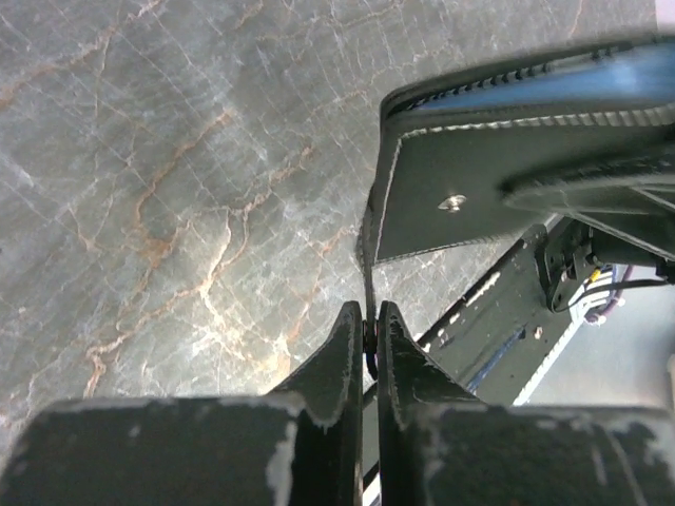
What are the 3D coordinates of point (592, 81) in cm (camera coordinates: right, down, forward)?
(5.5, -3.7, 9.4)

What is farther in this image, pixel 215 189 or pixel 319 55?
pixel 319 55

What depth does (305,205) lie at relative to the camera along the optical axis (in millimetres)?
237

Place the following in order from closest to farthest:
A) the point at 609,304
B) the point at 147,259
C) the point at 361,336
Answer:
the point at 361,336 < the point at 147,259 < the point at 609,304

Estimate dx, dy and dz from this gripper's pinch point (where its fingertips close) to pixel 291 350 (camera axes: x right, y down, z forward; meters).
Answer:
(-0.035, 0.032, 0.091)

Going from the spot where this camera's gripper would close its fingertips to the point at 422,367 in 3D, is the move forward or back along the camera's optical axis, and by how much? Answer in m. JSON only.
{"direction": "back", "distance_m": 0.059}

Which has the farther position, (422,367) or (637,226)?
(637,226)

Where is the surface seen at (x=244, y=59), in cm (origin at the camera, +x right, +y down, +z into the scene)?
(-4.2, -8.8, 21.1)

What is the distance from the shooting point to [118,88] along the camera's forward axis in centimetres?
18.2

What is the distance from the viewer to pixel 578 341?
0.444m

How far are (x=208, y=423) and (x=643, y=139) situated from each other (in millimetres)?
124

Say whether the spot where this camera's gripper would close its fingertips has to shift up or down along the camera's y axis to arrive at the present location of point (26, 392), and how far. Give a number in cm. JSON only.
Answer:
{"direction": "down", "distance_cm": 3.1}

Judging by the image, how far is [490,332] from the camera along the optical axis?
35.0 cm

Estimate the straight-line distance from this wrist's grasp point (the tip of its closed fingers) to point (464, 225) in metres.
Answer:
0.046

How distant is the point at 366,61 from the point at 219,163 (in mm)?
105

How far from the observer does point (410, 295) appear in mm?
291

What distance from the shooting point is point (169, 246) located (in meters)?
0.198

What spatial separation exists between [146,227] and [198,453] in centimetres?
17.4

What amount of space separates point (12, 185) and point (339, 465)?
166 mm

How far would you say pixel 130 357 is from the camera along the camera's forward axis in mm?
193

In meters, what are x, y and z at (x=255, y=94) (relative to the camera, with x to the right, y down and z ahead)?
(-0.037, -0.074, 0.216)

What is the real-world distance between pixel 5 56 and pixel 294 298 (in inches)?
5.80

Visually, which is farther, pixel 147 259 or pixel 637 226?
pixel 147 259

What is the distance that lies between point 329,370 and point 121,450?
0.059m

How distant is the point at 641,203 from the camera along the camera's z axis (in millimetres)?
144

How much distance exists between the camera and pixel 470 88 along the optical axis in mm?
93

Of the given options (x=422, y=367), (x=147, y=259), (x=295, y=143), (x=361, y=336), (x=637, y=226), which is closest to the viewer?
(x=422, y=367)
